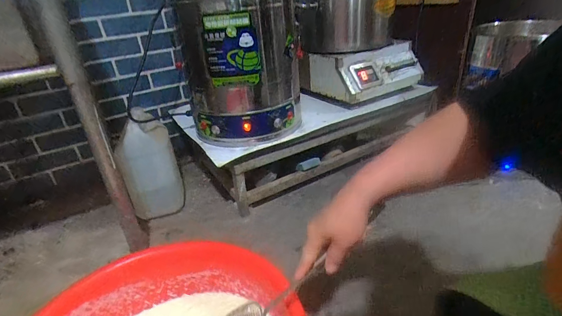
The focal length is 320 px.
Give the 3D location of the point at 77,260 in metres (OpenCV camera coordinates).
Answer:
(-0.621, 0.313, 0.975)

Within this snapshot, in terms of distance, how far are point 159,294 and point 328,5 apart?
1.122 metres

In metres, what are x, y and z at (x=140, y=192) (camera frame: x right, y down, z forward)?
(-0.460, 0.112, 1.049)

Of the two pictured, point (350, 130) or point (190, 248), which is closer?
point (190, 248)

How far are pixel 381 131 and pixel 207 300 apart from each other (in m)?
0.999

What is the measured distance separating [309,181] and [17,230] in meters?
1.070

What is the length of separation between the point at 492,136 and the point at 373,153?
37.57 inches

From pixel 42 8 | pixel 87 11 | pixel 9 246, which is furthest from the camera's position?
pixel 87 11

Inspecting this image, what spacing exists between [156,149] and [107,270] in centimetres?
44.2

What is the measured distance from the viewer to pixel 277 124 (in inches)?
38.50

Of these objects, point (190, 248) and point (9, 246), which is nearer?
point (190, 248)

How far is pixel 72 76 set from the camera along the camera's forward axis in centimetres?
68.4

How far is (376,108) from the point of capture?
124.5cm

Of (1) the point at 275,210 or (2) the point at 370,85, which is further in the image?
(2) the point at 370,85

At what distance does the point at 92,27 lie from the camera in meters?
1.125

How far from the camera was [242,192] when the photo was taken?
1.035 metres

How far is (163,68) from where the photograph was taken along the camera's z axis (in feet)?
4.014

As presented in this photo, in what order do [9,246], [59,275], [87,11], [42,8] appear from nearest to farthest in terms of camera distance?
[42,8]
[59,275]
[9,246]
[87,11]

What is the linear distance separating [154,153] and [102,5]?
60.1 centimetres

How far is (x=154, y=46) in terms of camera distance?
116.9cm

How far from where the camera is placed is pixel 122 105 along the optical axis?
4.120 feet

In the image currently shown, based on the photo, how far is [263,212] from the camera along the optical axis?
1.097m

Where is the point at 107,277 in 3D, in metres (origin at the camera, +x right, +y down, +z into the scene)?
(-0.366, 0.251, 0.671)
